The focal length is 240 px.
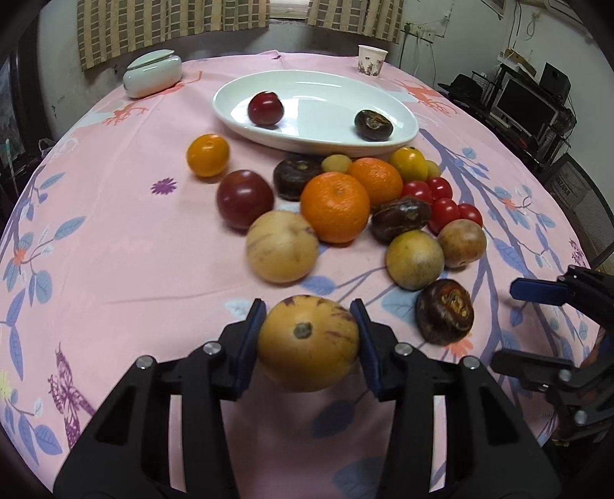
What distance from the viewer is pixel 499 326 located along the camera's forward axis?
5.07 inches

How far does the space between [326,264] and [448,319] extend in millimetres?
83

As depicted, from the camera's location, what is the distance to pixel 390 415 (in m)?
0.094

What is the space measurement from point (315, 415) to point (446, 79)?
1722mm

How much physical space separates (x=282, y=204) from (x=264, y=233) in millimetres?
62

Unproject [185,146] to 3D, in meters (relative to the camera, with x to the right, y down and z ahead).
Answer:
(-0.130, -0.104, 0.215)

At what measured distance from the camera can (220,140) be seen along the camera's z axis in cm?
17.2

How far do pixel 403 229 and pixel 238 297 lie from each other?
4.31 inches

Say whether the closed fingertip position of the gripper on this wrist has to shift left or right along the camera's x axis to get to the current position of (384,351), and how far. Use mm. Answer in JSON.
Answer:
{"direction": "right", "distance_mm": 29}

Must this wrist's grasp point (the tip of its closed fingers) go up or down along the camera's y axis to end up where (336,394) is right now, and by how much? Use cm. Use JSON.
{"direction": "down", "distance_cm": 4.2}

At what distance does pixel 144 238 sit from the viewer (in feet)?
0.473

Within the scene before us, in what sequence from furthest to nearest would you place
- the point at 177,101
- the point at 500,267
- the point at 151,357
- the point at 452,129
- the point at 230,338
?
the point at 452,129 → the point at 177,101 → the point at 500,267 → the point at 230,338 → the point at 151,357

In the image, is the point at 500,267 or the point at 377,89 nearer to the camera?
the point at 500,267

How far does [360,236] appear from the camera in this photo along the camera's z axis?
0.166m

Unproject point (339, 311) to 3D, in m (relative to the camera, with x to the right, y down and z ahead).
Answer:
(0.014, 0.029, 0.097)

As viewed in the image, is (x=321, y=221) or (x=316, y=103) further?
(x=316, y=103)

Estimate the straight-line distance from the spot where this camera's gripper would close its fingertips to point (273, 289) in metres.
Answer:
0.021

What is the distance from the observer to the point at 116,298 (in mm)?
114

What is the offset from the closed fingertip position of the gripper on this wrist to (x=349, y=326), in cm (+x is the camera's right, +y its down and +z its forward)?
(1.8, 0.0, -3.7)

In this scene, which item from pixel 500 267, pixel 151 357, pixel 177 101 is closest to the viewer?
pixel 151 357

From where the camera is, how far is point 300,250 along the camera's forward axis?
12.2 cm

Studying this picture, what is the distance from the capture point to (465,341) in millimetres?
123

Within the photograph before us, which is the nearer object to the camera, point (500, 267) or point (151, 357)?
point (151, 357)

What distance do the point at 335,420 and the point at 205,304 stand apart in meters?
0.096

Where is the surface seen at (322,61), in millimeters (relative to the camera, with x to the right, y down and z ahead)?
(41, -480, 487)

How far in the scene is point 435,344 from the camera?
122mm

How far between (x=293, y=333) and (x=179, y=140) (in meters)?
0.246
